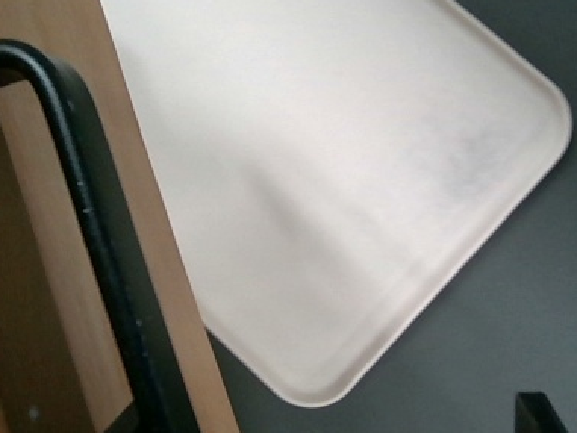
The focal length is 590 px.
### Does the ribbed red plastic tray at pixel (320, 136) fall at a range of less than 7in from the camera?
not in the image

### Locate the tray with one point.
(338, 143)

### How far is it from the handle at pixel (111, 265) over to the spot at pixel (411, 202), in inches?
10.7

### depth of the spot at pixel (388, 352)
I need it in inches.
15.2

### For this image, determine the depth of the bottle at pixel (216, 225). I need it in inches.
not in this picture

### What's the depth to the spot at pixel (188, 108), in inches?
16.4

